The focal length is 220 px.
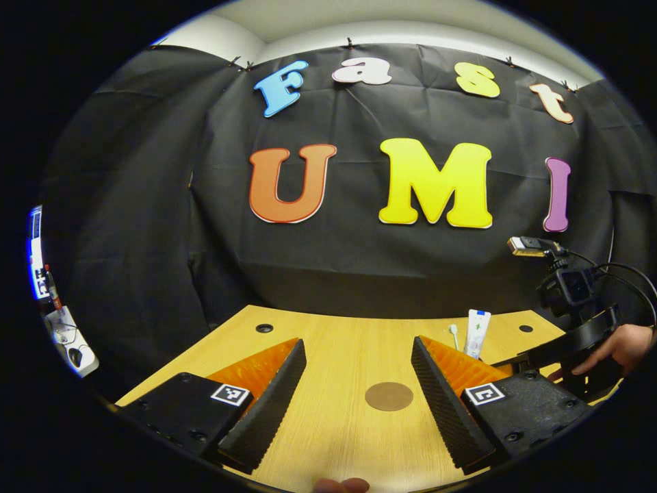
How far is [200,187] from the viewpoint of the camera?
63.8 centimetres

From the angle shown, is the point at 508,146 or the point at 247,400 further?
the point at 508,146

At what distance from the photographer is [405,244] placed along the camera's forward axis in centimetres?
55.4

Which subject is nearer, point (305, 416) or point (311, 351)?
point (305, 416)

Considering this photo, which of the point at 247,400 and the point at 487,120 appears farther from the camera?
the point at 487,120

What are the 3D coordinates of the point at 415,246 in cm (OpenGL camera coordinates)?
(23.1, 0.0, -54.8)

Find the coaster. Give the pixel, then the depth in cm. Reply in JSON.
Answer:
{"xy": [389, 396], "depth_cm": 28.8}

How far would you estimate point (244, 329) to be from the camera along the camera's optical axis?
20.46 inches

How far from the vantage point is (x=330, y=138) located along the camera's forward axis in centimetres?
59.1

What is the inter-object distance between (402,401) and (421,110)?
0.84 meters

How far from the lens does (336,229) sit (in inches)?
23.32

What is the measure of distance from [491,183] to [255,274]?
77.4cm

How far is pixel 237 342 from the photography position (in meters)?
0.46

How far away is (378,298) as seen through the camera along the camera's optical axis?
0.58 meters

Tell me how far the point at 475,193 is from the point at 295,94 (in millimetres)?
713

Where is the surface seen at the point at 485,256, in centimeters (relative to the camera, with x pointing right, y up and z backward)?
(44.5, -2.9, -50.8)

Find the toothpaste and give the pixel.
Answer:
(476, 333)

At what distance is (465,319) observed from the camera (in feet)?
1.75

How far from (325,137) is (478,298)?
0.73 meters
